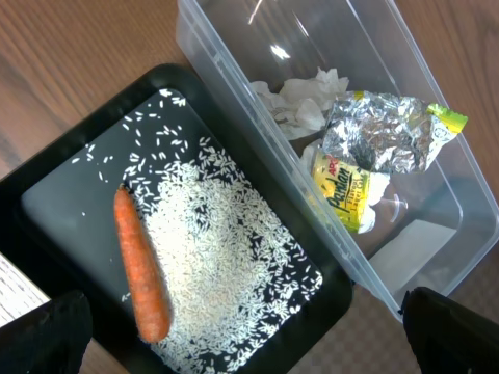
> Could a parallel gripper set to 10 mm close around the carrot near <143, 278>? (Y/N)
N
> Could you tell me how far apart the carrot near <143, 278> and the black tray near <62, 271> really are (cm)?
6.8
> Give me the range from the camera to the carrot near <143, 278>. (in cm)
27.2
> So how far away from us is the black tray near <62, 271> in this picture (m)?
0.275
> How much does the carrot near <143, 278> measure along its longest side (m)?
0.128
